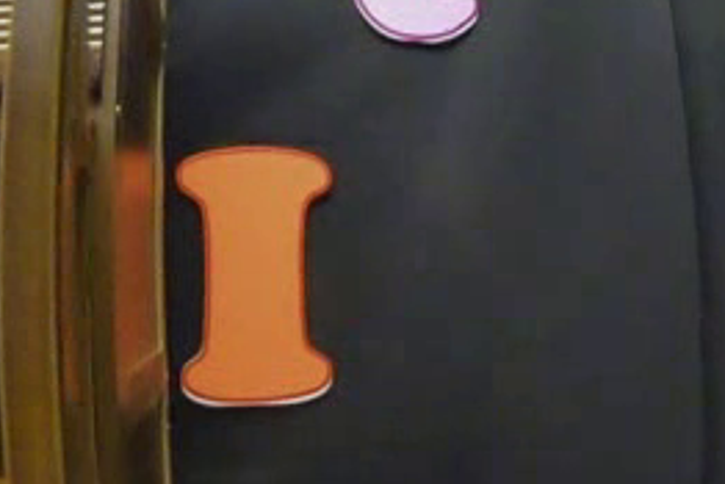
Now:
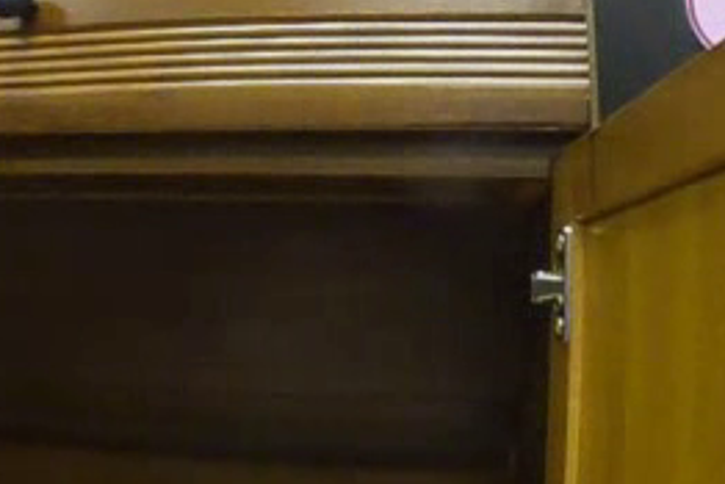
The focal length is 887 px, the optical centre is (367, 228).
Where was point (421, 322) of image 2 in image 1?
hidden
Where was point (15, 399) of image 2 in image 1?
out of view
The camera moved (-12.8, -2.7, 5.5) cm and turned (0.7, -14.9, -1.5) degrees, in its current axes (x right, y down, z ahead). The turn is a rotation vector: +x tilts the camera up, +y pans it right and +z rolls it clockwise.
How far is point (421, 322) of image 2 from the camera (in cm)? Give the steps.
Same point in image 1: hidden, so can't triangulate
Depth by eye ~ 82.5 cm
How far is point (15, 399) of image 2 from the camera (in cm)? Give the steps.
Same point in image 1: out of view, so can't triangulate
Depth by eye ~ 83.5 cm
